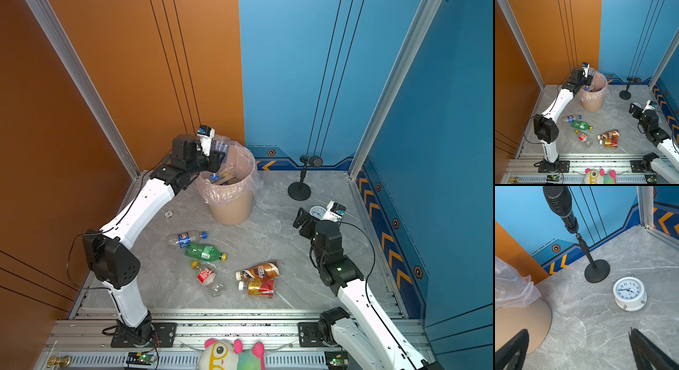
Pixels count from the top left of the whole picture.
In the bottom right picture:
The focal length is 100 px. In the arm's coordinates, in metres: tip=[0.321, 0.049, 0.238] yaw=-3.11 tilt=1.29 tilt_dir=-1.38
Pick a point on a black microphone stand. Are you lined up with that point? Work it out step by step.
Black microphone stand: at (595, 272)
Where the gripper would land if it went straight down: (626, 363)
Gap right in the image ≈ -0.028 m
Gap up in the image ≈ 0.279 m
Image right, in the arm's axes = (cos(yaw), sin(yaw)) = (cos(-3.11), sin(-3.11)) = (-1.000, -0.032)
Image up, in the arm's axes = (-sin(yaw), cos(yaw)) = (0.032, -1.000)
Move = gap right × image right + gap up × image up = -0.028 × (-1.000, -0.032) + 0.279 × (0.032, -1.000) = (0.037, -0.278) m
New position = tip + move = (0.321, 0.049) + (0.037, -0.278) = (0.358, -0.229) m
Length of the move = √(0.037² + (-0.278)²) = 0.280 m
Lined up (within 0.02 m)? 0.280 ≥ 0.02, so no
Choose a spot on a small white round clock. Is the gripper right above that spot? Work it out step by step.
Small white round clock: at (628, 292)
Where the gripper would land if it went straight down: (626, 363)
Gap right in the image ≈ 0.060 m
Gap up in the image ≈ 0.139 m
Image right, in the arm's axes = (cos(yaw), sin(yaw)) = (cos(-3.11), sin(-3.11)) = (-1.000, -0.032)
Image up, in the arm's axes = (-sin(yaw), cos(yaw)) = (0.032, -1.000)
Move = gap right × image right + gap up × image up = 0.060 × (-1.000, -0.032) + 0.139 × (0.032, -1.000) = (-0.056, -0.141) m
New position = tip + move = (0.321, 0.049) + (-0.056, -0.141) = (0.265, -0.092) m
Length of the move = √((-0.056)² + (-0.141)²) = 0.152 m
Lined up (within 0.02 m)? 0.152 ≥ 0.02, so no
